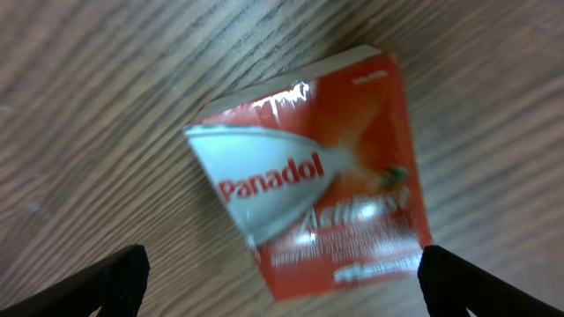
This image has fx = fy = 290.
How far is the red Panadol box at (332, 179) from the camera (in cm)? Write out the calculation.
Real size ~ 6.7 cm
Edges: (232, 217), (413, 149)
Apparent size = sqrt((413 - 232)**2 + (217 - 149)**2) = 193 px
Depth = focal length * real size / apparent size = 290 * 6.7 / 193 = 10.1 cm
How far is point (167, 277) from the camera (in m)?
0.17
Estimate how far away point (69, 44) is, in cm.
11.5
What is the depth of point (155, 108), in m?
0.12
